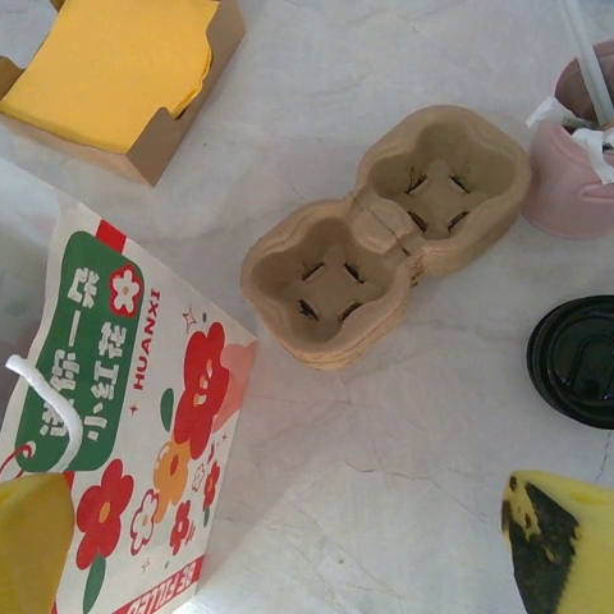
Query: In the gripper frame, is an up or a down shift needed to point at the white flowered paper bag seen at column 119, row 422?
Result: down
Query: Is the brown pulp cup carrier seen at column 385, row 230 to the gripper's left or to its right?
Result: right
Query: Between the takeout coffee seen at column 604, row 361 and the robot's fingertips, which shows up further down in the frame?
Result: the robot's fingertips
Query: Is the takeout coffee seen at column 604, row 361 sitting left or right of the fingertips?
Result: right
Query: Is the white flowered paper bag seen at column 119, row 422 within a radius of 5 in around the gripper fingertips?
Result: no
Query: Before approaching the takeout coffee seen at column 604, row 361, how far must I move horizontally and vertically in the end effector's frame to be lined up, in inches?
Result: right 8.9 in; down 4.5 in
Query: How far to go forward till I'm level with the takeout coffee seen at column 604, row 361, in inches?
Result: about 9.1 in
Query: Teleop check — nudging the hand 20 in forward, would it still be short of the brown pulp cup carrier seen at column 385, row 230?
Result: no
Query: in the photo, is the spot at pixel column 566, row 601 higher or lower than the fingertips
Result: lower
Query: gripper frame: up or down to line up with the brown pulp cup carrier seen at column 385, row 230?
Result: down
